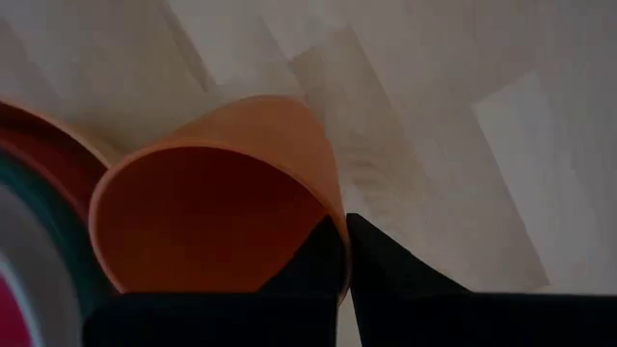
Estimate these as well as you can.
[INFO] measured depth of pixel (377, 70): 184 mm
[INFO] additional distance pixel (306, 77) beyond pixel (128, 179): 85 mm
[INFO] distance camera to pixel (174, 101): 192 mm
[INFO] pixel (225, 283) or the orange cup at (222, 207) nearer camera: Pixel (225, 283)
[INFO] pixel (169, 111) observed depth: 193 mm
[INFO] pixel (430, 199) distance from viewpoint: 196 mm
[INFO] range the orange cup at (222, 207) to pixel (225, 283): 40 mm
[INFO] straight-line distance pixel (430, 199) to pixel (306, 77): 108 mm
